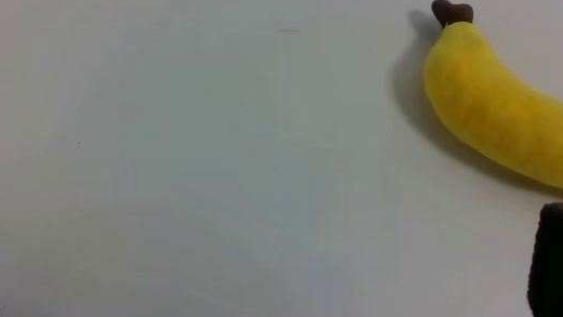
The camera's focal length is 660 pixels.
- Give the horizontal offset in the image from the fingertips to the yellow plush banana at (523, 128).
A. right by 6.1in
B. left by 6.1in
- A. right by 6.1in
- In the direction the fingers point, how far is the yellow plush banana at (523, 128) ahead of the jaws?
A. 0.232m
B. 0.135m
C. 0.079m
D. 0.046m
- A. 0.232m
